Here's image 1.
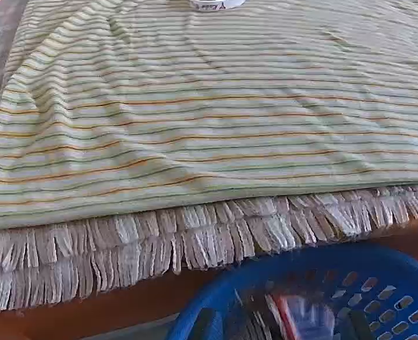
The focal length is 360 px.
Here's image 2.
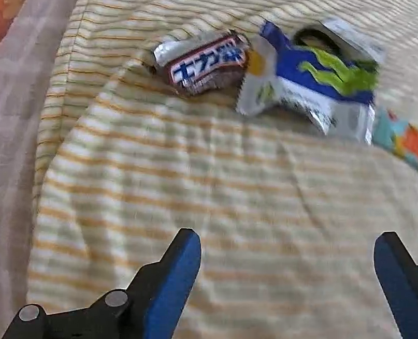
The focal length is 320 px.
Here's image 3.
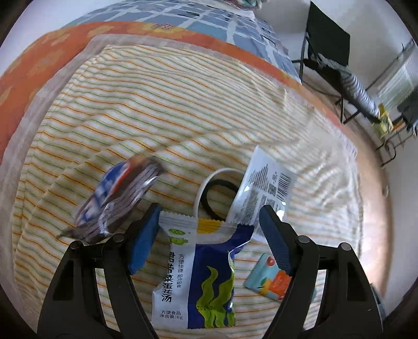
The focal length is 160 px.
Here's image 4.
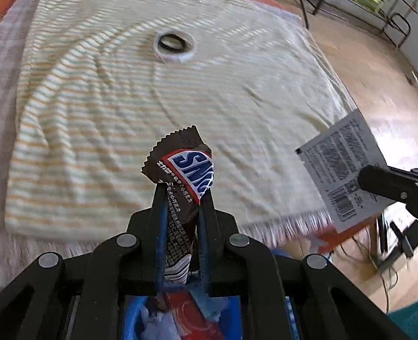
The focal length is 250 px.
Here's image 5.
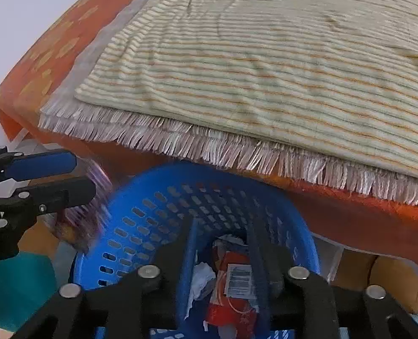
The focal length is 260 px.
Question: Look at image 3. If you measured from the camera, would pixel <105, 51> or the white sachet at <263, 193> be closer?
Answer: The white sachet at <263, 193>.

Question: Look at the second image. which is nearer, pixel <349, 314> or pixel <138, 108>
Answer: Pixel <349, 314>.

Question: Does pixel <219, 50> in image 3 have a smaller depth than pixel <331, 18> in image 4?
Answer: Yes.

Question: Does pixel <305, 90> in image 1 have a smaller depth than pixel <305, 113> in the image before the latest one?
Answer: Yes.

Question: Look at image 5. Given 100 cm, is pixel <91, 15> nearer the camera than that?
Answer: Yes.

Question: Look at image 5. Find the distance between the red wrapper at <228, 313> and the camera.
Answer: 37.9 cm.

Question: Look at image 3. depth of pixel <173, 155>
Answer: 13.4 cm.

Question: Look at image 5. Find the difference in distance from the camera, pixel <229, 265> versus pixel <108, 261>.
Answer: 12.6 cm.

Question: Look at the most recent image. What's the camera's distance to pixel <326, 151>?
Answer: 17.3 cm.

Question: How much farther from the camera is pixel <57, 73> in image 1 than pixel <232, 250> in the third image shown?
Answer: 16.7 cm.

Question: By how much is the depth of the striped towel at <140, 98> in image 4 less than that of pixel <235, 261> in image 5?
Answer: 14.8 cm.

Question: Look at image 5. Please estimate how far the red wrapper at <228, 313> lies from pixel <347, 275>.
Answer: 21.8 cm.

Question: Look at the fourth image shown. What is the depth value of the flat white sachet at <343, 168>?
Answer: 17.2 cm.

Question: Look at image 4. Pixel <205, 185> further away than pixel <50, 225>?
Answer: No.

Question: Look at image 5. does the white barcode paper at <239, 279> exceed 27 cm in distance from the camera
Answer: Yes.

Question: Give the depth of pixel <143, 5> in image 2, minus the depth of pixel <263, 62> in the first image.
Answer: -4.0 cm.

